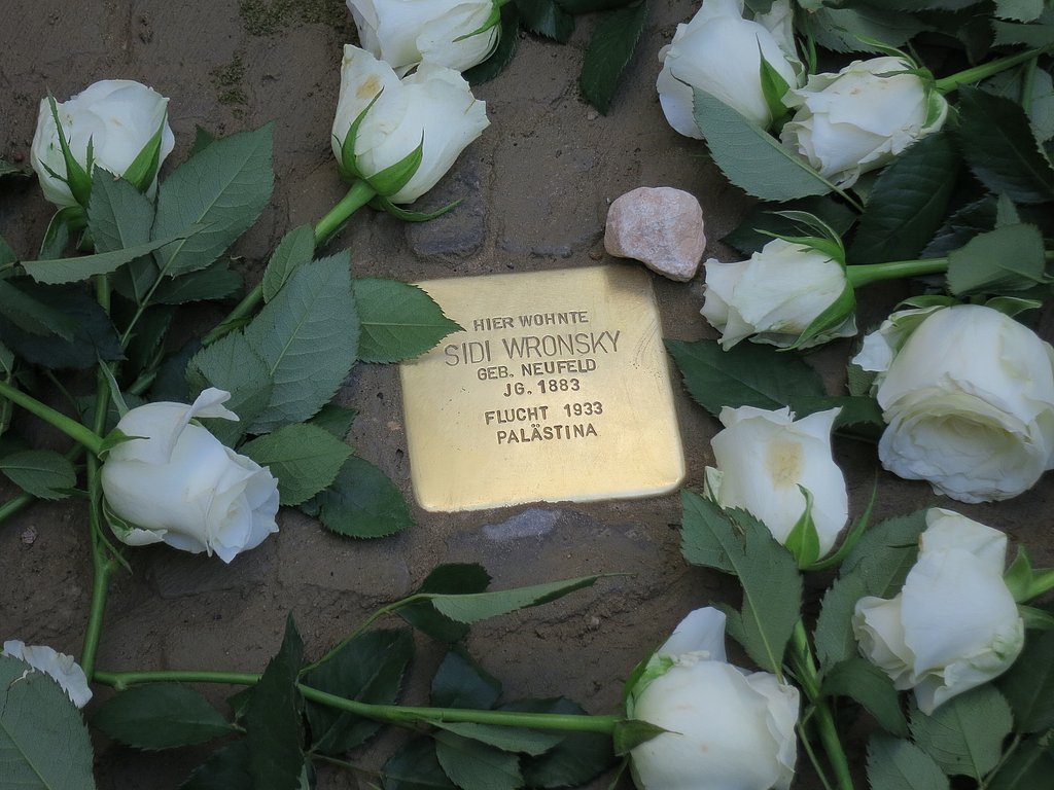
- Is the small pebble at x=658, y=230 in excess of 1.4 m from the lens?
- Nope.
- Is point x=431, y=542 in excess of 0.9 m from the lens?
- Nope.
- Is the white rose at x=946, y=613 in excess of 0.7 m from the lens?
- Nope.
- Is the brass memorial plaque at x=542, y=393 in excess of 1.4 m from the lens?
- Nope.
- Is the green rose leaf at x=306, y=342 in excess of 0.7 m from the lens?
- Nope.
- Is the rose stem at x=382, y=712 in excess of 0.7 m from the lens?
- Nope.
